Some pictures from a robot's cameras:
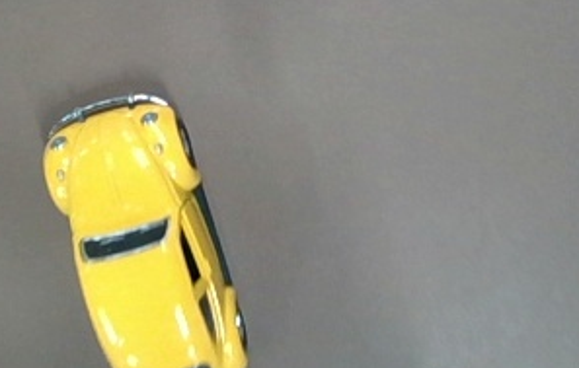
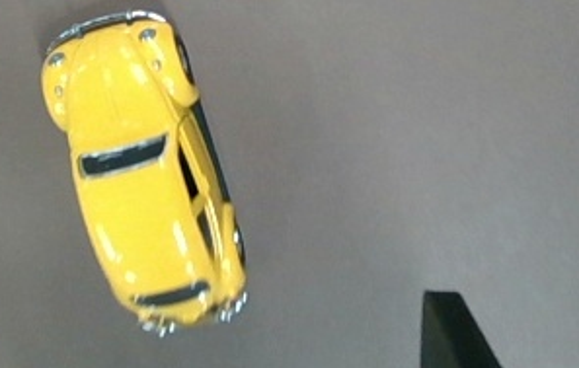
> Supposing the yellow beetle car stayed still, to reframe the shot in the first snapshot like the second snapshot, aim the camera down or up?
Down.
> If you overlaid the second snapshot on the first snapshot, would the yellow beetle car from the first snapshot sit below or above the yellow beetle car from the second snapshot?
Below.
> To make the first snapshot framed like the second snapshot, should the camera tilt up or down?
Down.
